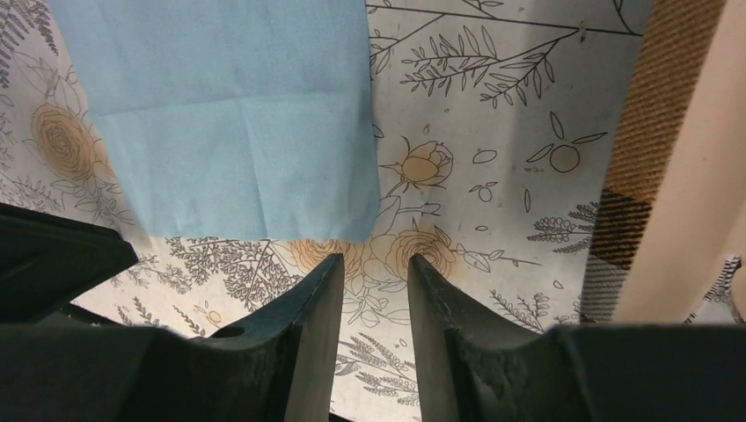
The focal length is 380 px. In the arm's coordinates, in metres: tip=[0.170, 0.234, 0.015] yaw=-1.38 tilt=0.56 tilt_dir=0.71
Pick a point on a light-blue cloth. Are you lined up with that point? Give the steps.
Light-blue cloth: at (226, 81)
Spot straight below the gripper: (383, 249)
Error right in the image ≈ -0.063 m
Error up in the image ≈ 0.067 m
Image right, in the arm's axes = (cos(yaw), sin(yaw)) = (cos(-1.38), sin(-1.38)) = (0.190, -0.982)
Image up, in the arm's axes = (-sin(yaw), cos(yaw)) = (0.982, 0.190)
Move = error right × image right + error up × image up = -0.063 × (0.190, -0.982) + 0.067 × (0.982, 0.190) = (0.054, 0.075) m
Target = tip + move = (0.170, 0.234) + (0.054, 0.075) = (0.224, 0.309) m
Length of the move = √(0.054² + 0.075²) = 0.092 m
Lined up (within 0.02 m)? 0.092 ≥ 0.02, so no
